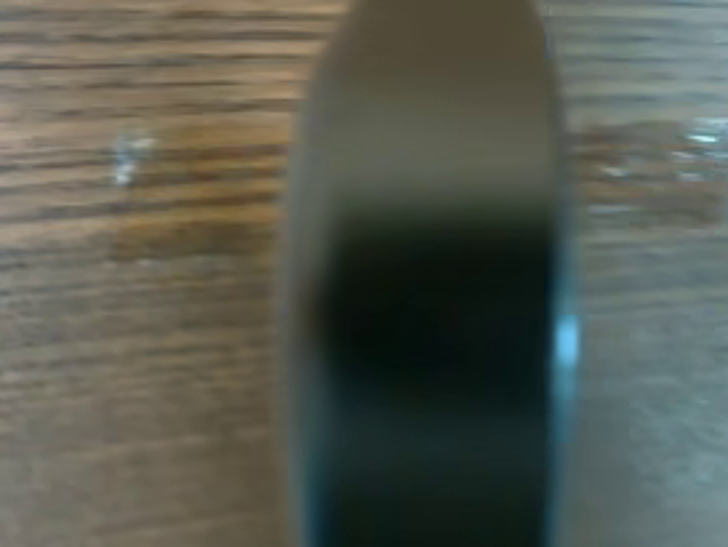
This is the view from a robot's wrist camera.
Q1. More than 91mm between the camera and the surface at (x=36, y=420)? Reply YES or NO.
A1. YES

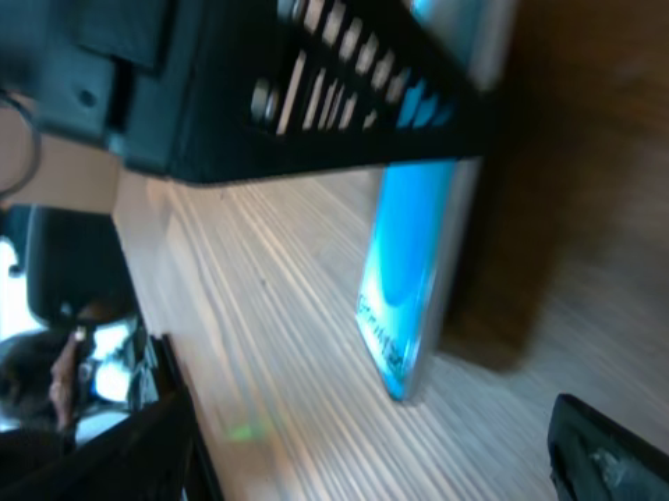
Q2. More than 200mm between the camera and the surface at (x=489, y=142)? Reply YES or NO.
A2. NO

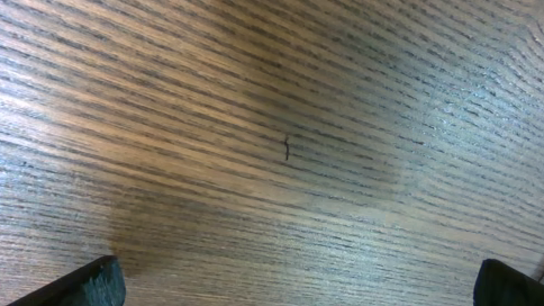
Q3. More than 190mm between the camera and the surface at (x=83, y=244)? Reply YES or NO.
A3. NO

